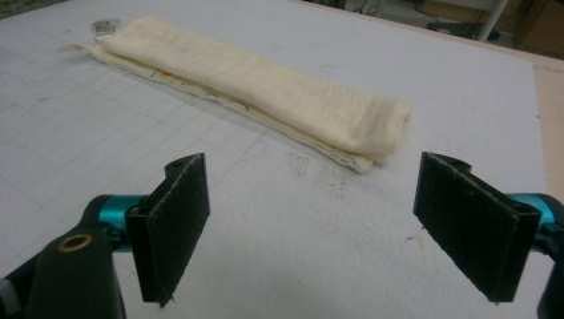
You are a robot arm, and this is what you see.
<question>what's the real distance the surface at (426, 140) to the surface at (548, 95)
I need it in mm.</question>
<answer>168</answer>
<question>what's the real distance the surface at (540, 104) to the surface at (189, 168)
I need it in mm.</question>
<answer>335</answer>
<question>what's the real distance the surface at (201, 84) to the surface at (71, 184)
I need it in mm.</question>
<answer>125</answer>
